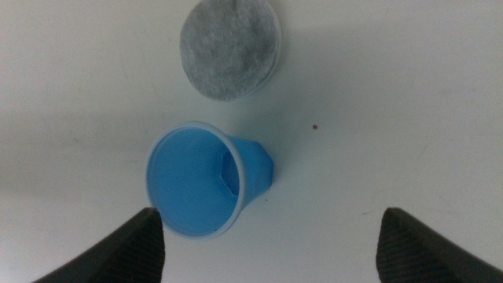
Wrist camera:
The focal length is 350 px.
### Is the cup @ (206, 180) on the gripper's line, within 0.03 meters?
No

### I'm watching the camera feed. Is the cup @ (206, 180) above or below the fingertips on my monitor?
Above

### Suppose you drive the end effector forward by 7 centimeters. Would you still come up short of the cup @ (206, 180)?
Yes

